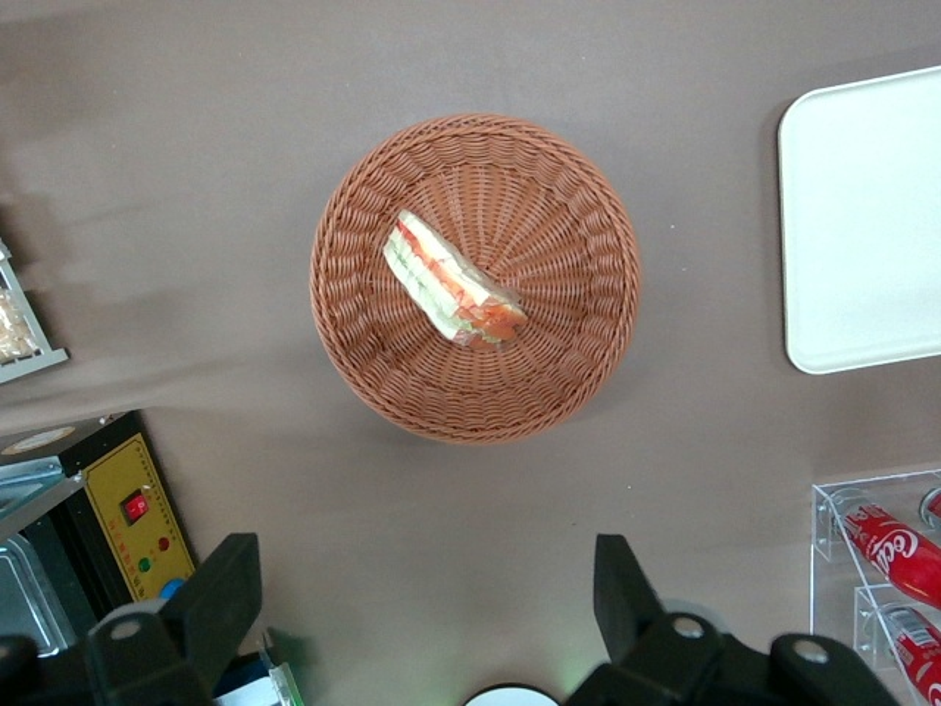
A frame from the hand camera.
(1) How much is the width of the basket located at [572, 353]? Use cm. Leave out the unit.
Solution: 29.0
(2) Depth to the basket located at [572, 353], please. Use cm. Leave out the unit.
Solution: 55.0
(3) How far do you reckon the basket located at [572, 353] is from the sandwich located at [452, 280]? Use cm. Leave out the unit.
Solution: 16.1
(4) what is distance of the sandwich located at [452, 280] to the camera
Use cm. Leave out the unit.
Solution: 44.9
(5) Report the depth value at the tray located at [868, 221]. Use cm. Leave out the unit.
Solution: 53.2
